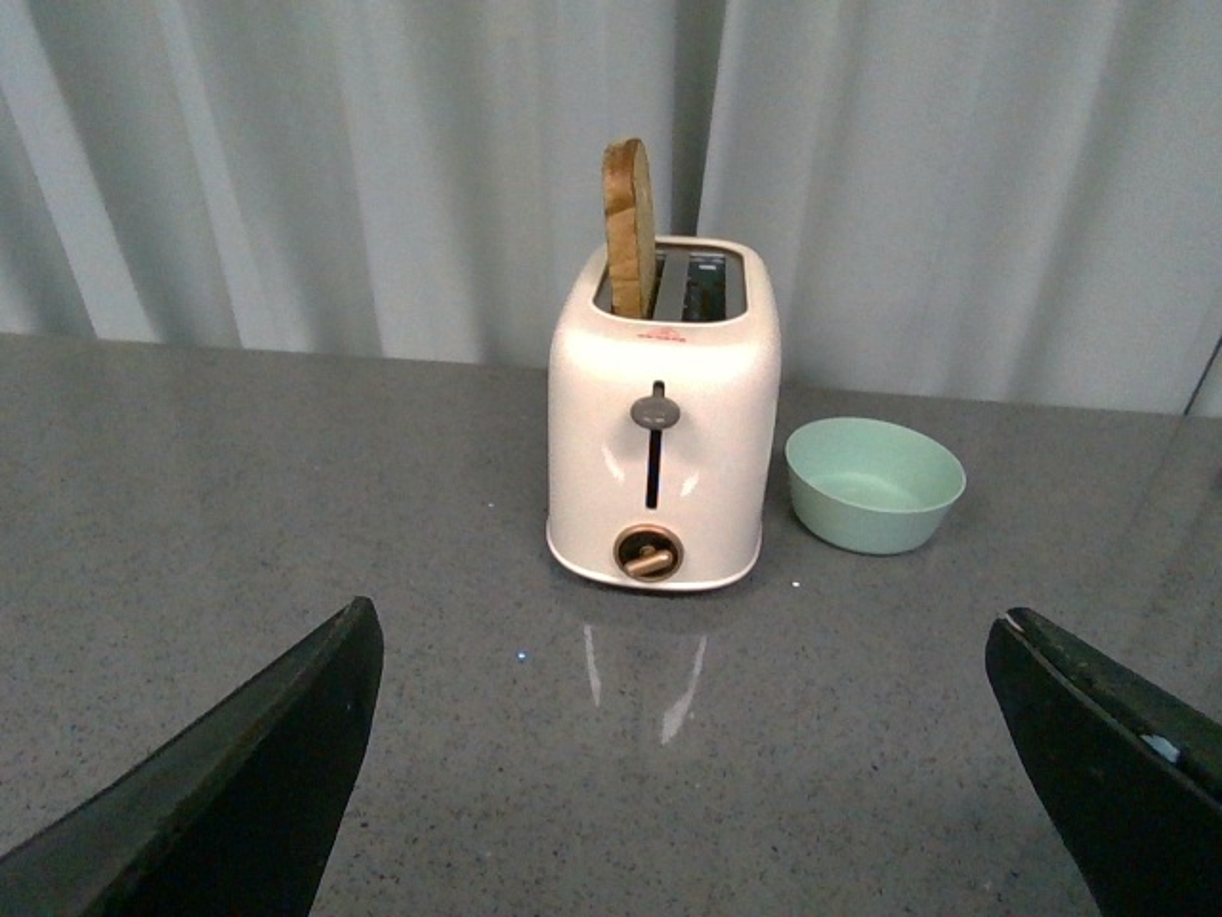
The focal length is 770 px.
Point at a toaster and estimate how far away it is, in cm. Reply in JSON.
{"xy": [663, 400], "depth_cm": 37.1}
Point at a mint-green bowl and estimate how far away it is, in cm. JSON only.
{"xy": [875, 486], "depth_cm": 57.1}
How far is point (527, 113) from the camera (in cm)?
62.6
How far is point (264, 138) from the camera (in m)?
0.65
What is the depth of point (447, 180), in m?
0.65
